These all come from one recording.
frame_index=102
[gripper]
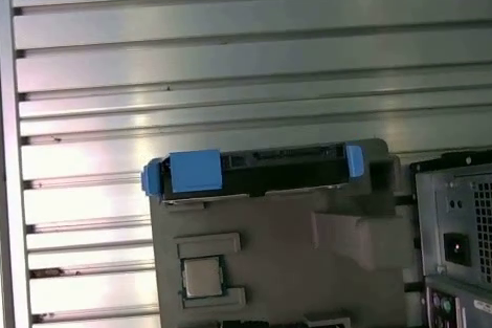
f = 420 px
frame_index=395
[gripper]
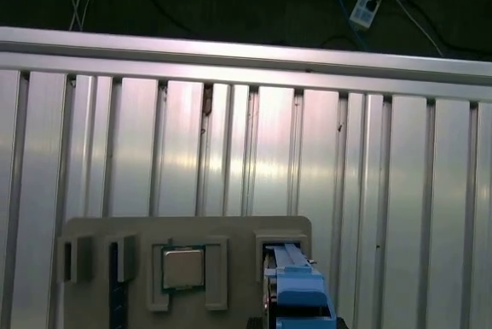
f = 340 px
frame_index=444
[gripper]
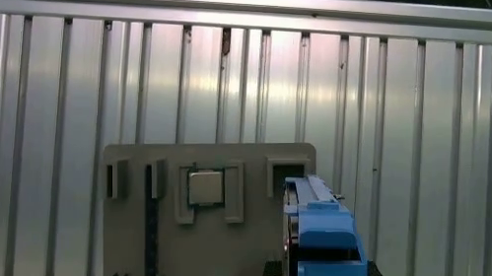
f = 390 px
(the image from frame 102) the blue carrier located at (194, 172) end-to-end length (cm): 11.5
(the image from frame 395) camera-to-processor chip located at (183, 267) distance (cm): 27.5
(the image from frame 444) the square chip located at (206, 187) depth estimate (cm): 37.4
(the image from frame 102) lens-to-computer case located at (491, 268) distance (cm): 29.9
